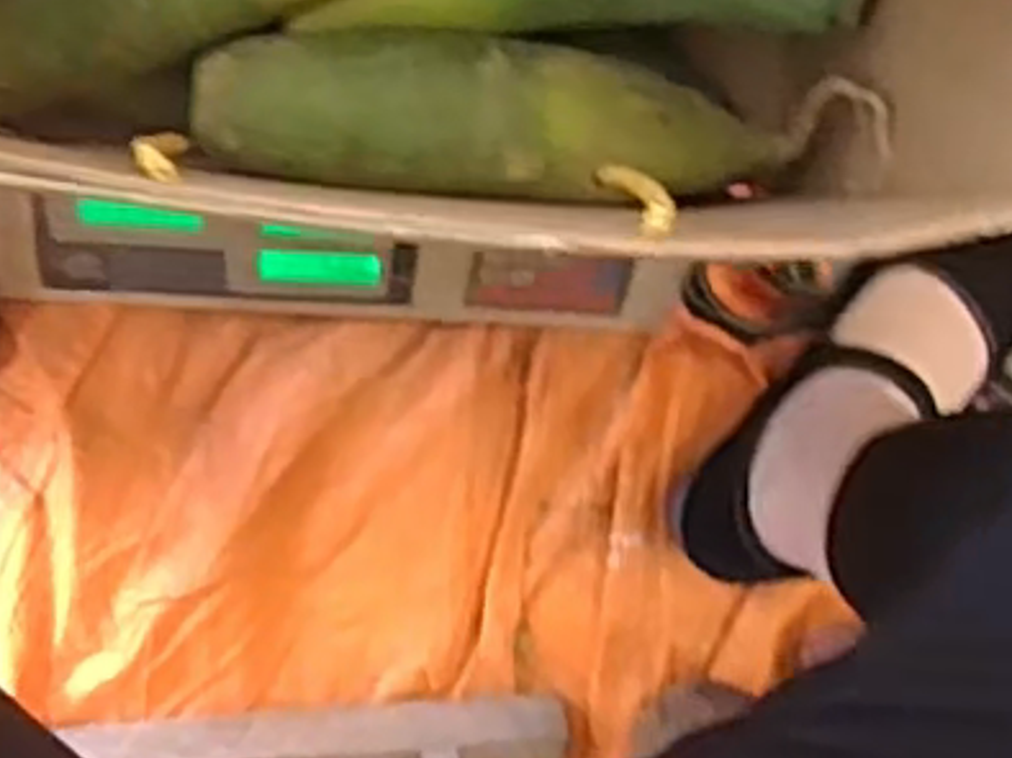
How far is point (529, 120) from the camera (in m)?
0.491
